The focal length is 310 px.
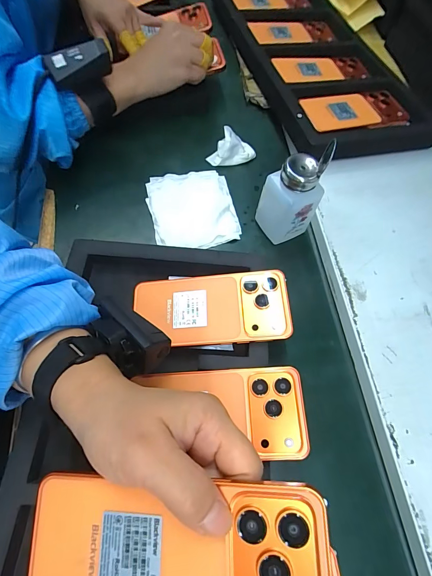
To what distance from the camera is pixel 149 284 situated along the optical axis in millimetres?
342

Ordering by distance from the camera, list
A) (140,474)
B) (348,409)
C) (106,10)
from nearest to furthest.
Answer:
(140,474)
(348,409)
(106,10)

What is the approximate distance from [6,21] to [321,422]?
530mm

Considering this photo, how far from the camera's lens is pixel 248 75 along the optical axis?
0.54m

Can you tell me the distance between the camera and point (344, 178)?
43.5cm

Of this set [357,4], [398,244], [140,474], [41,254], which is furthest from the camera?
[357,4]

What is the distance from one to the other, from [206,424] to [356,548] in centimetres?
21.8

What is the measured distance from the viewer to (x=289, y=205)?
1.118ft

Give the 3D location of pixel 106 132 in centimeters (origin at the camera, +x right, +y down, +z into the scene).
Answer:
(-15.5, -22.1, 43.9)

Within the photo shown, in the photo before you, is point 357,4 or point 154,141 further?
point 357,4

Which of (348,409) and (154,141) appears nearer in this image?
(348,409)

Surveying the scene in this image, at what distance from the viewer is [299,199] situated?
0.34 m

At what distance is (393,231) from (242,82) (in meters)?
0.36

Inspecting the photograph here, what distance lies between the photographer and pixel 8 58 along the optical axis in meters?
0.32

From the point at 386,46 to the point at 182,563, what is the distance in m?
0.90

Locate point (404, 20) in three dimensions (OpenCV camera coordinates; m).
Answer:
(0.361, -0.514, 0.595)

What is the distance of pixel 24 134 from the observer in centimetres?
35.1

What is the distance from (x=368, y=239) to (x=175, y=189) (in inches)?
10.26

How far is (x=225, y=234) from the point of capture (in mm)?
396

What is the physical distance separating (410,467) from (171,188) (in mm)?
409

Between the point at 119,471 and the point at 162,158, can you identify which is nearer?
the point at 119,471

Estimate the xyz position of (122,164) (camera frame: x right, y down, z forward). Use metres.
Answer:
(-0.147, -0.195, 0.488)

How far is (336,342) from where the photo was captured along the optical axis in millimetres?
353
